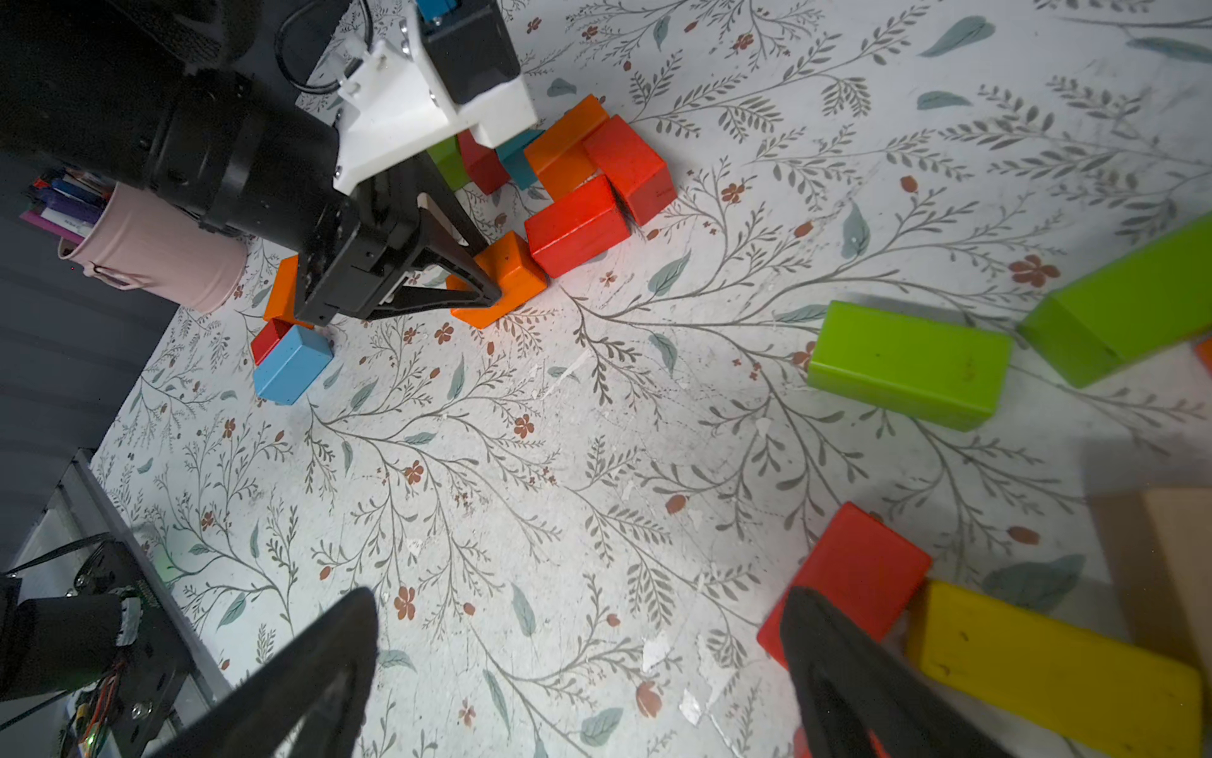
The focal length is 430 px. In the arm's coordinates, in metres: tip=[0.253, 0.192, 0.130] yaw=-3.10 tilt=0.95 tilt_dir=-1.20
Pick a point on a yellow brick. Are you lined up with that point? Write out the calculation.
Yellow brick: pixel (1050, 669)
Going straight down, the gripper lands at: (695, 593)
Offset right in the picture ≈ 0.107 m
Offset up in the picture ≈ -0.015 m
Picture right, in the arm's axes = (cos(yaw), sin(yaw)) = (cos(-3.10), sin(-3.10)) = (-0.999, -0.042)
Picture up, in the arm's axes = (-sin(yaw), cos(yaw)) = (0.042, -0.999)
Move = offset right × picture right + offset up × picture up = 0.107 × (-0.999, -0.042) + (-0.015) × (0.042, -0.999) = (-0.108, 0.010) m
Goal = tip + move = (0.253, 0.192) + (-0.108, 0.010) = (0.145, 0.202) m
Distance to move = √((-0.108)² + 0.010²) = 0.108 m
Lined up (within 0.02 m)? 0.108 ≥ 0.02, so no
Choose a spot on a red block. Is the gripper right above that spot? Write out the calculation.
Red block: pixel (846, 577)
Going straight down, the gripper lands at: (695, 593)
Offset right in the picture ≈ 0.059 m
Offset up in the picture ≈ 0.008 m
Picture right, in the arm's axes = (cos(yaw), sin(yaw)) = (cos(-3.10), sin(-3.10)) = (-0.999, -0.042)
Picture up, in the arm's axes = (-sin(yaw), cos(yaw)) = (0.042, -0.999)
Move = offset right × picture right + offset up × picture up = 0.059 × (-0.999, -0.042) + 0.008 × (0.042, -0.999) = (-0.059, -0.010) m
Goal = tip + move = (0.253, 0.192) + (-0.059, -0.010) = (0.194, 0.182) m
Distance to move = √((-0.059)² + (-0.010)²) = 0.060 m
Lined up (within 0.02 m)? 0.060 ≥ 0.02, so no
